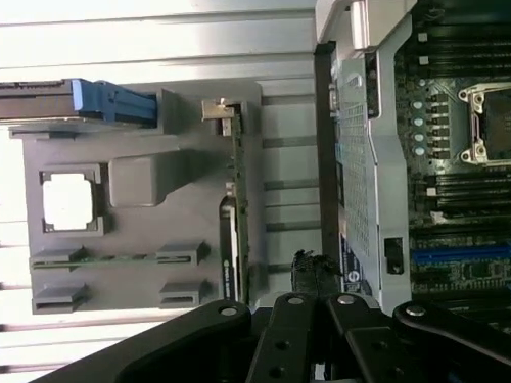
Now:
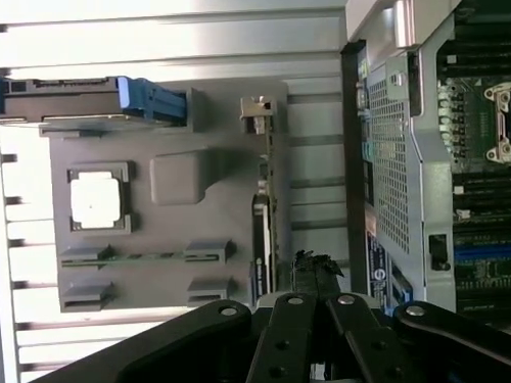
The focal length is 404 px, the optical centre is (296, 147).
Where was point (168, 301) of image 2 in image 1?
[141, 303]
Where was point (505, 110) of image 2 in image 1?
[479, 112]
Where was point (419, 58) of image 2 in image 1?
[377, 60]
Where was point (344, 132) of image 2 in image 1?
[318, 133]
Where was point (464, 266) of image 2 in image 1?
[438, 268]
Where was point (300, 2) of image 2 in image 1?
[275, 3]
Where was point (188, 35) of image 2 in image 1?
[162, 36]
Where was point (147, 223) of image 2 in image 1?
[121, 224]
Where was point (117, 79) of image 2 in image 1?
[71, 81]
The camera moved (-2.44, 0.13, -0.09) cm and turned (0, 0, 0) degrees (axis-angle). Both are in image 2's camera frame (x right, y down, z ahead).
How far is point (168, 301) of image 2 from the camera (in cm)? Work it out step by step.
Match in image 1: (141, 303)
Lens distortion: small
Without the rotation = (141, 303) rotated by (0, 0, 0) degrees = (141, 303)
Parallax in x = 141 - 168 = -27 px
Pixels from centre = 141 - 296 = -155 px
Depth = (focal length × move right - pixels from centre × move ahead) / parallax = (404 × (-2.44) - (-155) × (-0.09)) / (-27) = (-985.76 - 13.95) / (-27) = -999.71 / (-27) = 37.0 cm
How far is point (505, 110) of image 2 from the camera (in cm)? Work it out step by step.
Match in image 1: (479, 112)
Lens distortion: small
Without the rotation = (479, 112) rotated by (0, 0, 0) degrees = (479, 112)
Parallax in x = 479 - 505 = -26 px
Pixels from centre = 479 - 296 = 183 px
Depth = (focal length × move right - pixels from centre × move ahead) / parallax = (404 × (-2.44) - 183 × (-0.09)) / (-26) = (-985.76 - (-16.47)) / (-26) = -969.29 / (-26) = 37.3 cm
